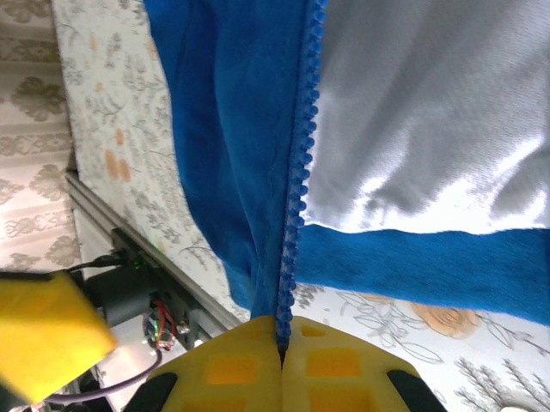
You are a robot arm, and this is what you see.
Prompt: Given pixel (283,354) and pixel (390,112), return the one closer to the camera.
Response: Out of pixel (283,354) and pixel (390,112), closest to the camera is pixel (283,354).

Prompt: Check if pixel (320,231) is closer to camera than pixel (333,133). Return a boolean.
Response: False

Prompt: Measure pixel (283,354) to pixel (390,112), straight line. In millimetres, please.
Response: The distance of pixel (283,354) from pixel (390,112) is about 100 mm.

